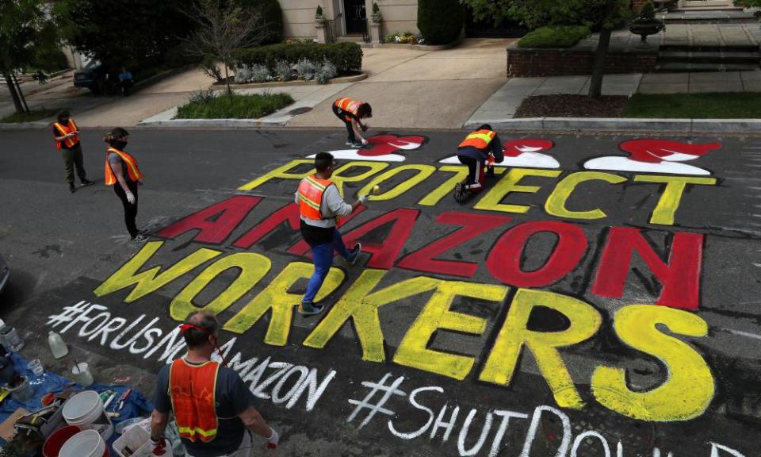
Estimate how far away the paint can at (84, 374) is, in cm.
521.1
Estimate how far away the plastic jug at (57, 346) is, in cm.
591.8
